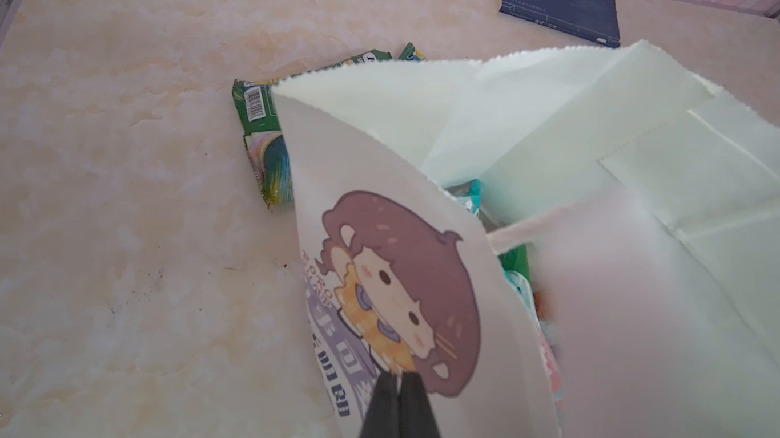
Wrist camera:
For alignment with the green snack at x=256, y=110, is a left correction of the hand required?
Yes.
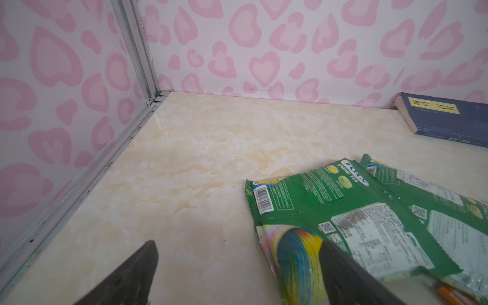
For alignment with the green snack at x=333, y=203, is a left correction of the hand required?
No.
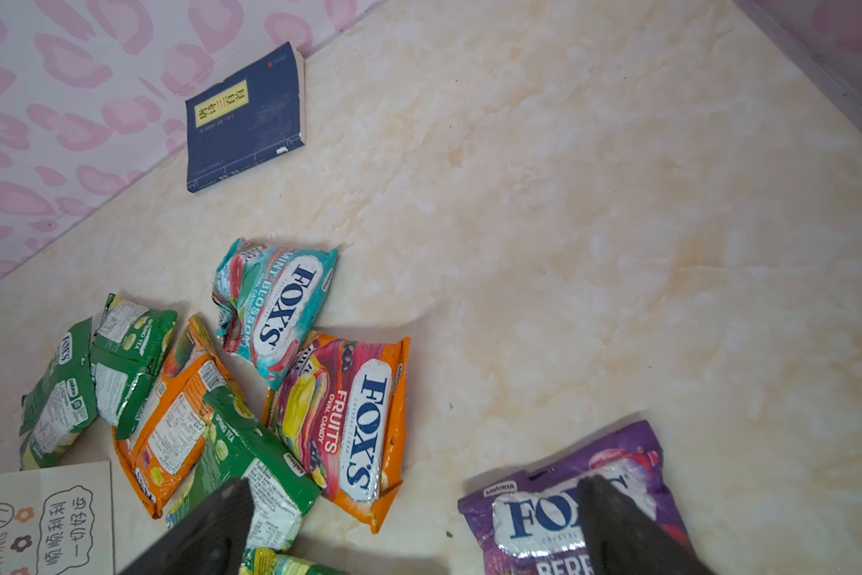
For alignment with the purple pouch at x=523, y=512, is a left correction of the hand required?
No.
